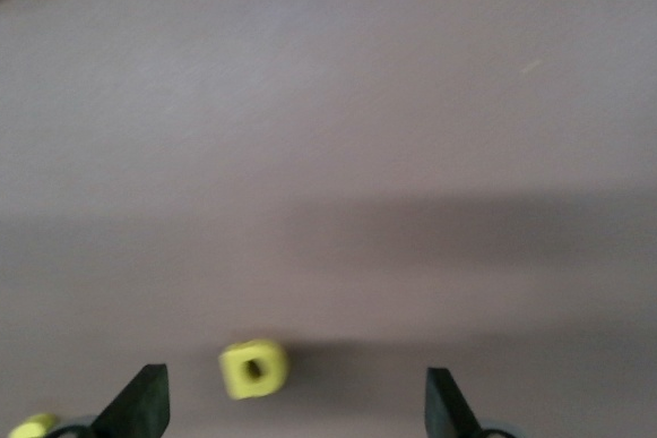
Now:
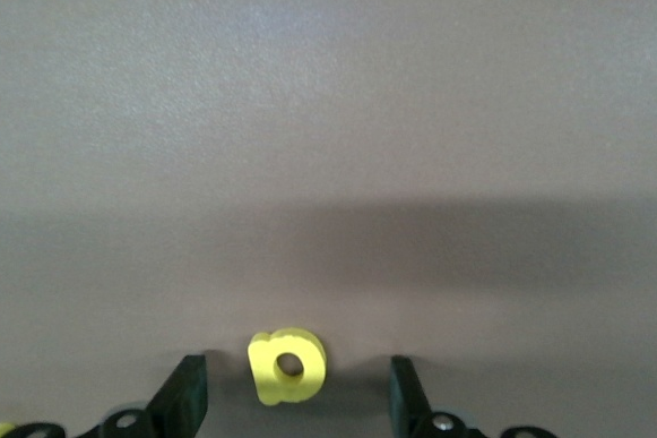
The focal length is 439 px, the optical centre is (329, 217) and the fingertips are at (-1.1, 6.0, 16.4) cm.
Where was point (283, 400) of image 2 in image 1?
[251, 395]
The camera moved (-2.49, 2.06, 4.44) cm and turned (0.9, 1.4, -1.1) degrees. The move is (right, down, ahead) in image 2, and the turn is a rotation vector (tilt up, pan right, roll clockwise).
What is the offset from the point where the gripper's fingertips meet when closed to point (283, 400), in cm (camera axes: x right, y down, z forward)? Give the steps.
Same point in image 1: (251, 395)
Lens distortion: small
Corrected for the turn = (251, 395) rotated by (-0.9, -1.4, 1.1) degrees = (236, 402)
Disparity in x = 236 - 283 = -47 px
Pixels from centre = 236 - 329 = -93 px
Depth = (focal length · move right - pixels from centre · move ahead) / disparity = (439 · (-2.49) - (-93) · 4.44) / (-47) = (-1093.11 - (-412.92)) / (-47) = -680.19 / (-47) = 14.5 cm
Right of the camera = (x - centre x) · depth / focal length = (283 - 329) · 14.5 / 439 = -1.5 cm
Down from the camera = (y - centre y) · depth / focal length = (400 - 217) · 14.5 / 439 = 6.0 cm
From the fingertips = (right, down, depth) - fingertips = (-1.5, 6.0, 14.5) - (-1.1, 6.0, 16.4) = (-0.4, 0.0, -1.9) cm
Between the fingers? yes
